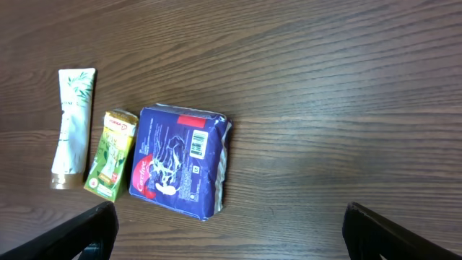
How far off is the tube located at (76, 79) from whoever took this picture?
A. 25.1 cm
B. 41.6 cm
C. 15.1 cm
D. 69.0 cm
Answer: B.
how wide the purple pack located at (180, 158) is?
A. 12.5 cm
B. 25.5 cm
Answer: A.
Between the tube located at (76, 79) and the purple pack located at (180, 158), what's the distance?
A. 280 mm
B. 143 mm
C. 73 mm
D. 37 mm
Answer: A.
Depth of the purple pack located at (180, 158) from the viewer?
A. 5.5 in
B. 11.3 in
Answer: B.
